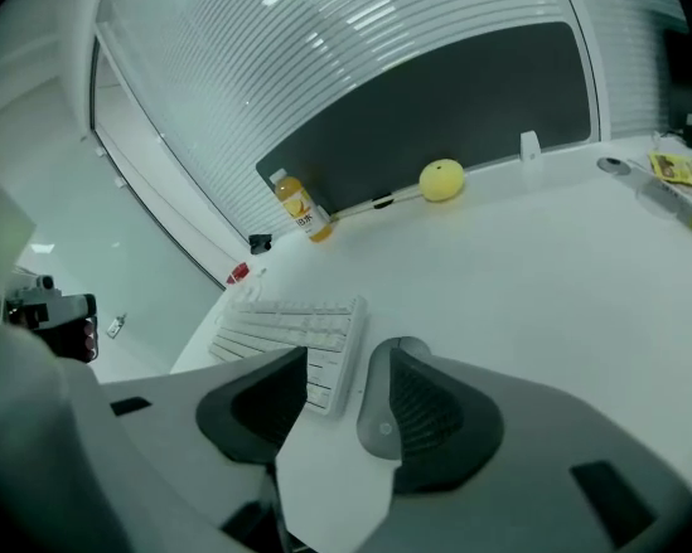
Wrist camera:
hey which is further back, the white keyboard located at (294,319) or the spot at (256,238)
spot at (256,238)
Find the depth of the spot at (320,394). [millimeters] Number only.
175
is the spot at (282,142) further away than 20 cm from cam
yes
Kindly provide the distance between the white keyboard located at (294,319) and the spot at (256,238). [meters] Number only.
0.500
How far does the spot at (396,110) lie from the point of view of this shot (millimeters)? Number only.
271
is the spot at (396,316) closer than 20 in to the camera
yes
